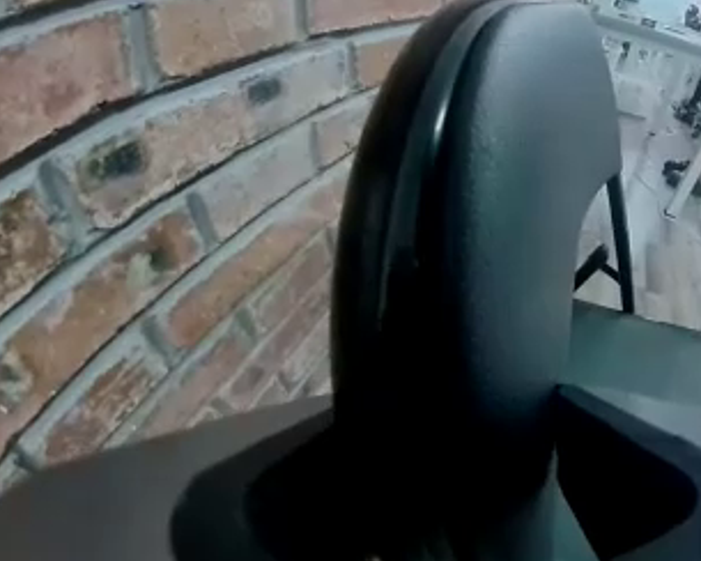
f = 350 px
### Is the camera more than 0.1 m away from pixel (283, 67)?
a. Yes
b. No
a

### Is the camera more than 0.1 m away from pixel (178, 219)?
a. Yes
b. No
a

### Is the camera more than 0.16 m away from pixel (226, 203)?
a. No
b. Yes
b

### Is the camera more than 0.7 m away from pixel (656, 217)?
a. No
b. Yes
b

### Is the camera more than 0.2 m away from pixel (322, 359)?
a. Yes
b. No
a

### Is the camera more than 1 m away from pixel (325, 375)?
a. Yes
b. No
b

### Between pixel (322, 359) and pixel (178, 219), how far is it?
a. 0.532 m
b. 0.158 m
c. 0.290 m
d. 0.977 m
c

